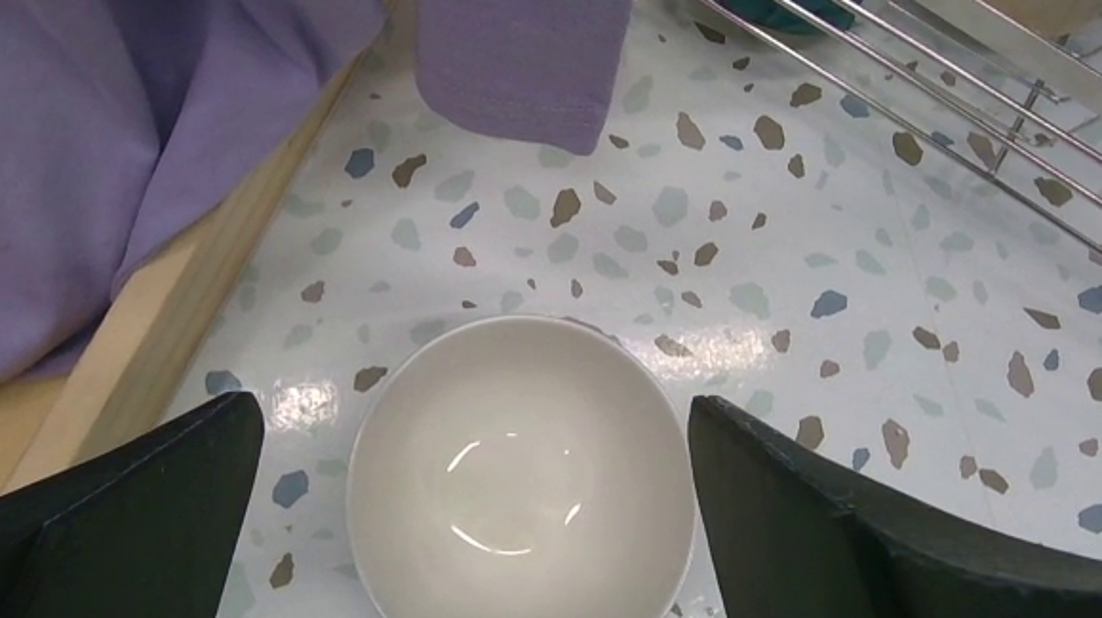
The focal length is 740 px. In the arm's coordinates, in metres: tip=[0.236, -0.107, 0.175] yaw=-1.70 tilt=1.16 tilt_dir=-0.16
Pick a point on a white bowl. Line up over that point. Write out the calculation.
White bowl: pixel (522, 502)
Where the gripper would land: (461, 476)
Error right in the image ~ 0.025 m
Error up in the image ~ -0.011 m
Image right, in the arm's axes = (cos(yaw), sin(yaw)) = (cos(-1.70), sin(-1.70)) = (-0.129, -0.992)
Image up, in the arm's axes = (-sin(yaw), cos(yaw)) = (0.992, -0.129)
Move = error right * image right + error up * image up = 0.025 * (-0.129, -0.992) + (-0.011) * (0.992, -0.129) = (-0.014, -0.023) m
Goal = tip + move = (0.236, -0.107) + (-0.014, -0.023) = (0.222, -0.130) m
Length of the move = sqrt((-0.014)**2 + (-0.023)**2) = 0.027 m
Lined up before moving (within 0.02 m)? 0.027 >= 0.02, so no
